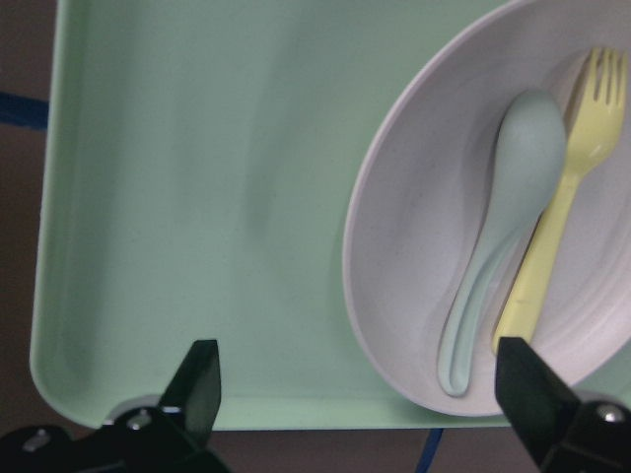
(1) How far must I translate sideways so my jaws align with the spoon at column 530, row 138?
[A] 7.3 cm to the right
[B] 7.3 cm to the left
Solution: A
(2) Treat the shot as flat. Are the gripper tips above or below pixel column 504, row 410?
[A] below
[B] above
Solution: B
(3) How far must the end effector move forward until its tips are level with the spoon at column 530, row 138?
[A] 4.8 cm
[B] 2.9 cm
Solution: A
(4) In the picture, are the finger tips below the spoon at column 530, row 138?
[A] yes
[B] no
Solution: A
